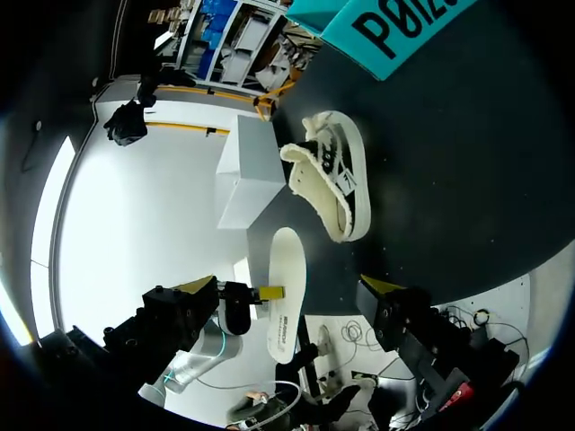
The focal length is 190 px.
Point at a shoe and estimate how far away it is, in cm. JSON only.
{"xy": [328, 175], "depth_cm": 27.0}
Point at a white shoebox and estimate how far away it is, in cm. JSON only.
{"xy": [250, 177], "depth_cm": 50.1}
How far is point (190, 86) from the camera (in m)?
1.512
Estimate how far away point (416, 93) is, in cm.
20.7
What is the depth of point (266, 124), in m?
0.642
